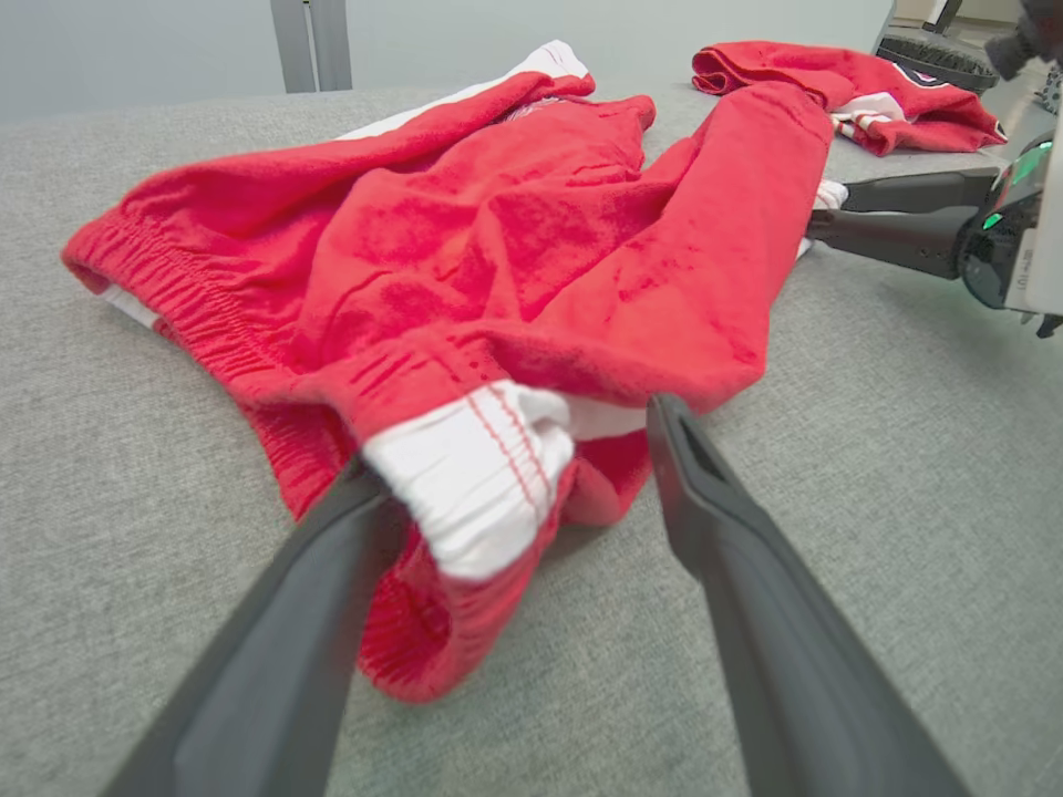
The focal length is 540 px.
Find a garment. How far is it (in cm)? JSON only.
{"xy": [898, 109], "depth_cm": 38.7}
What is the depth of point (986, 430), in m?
0.197
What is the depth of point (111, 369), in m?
0.155
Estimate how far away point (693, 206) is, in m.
0.190
